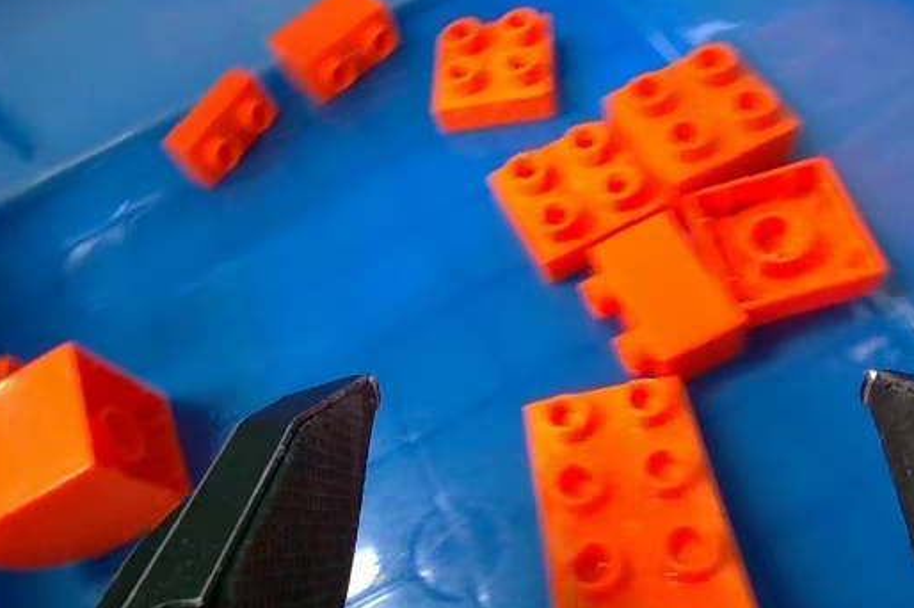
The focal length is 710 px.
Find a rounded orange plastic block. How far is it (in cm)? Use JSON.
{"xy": [72, 452], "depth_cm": 13.3}
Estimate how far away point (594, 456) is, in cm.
13.5
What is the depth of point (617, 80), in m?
0.198
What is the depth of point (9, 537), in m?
0.136
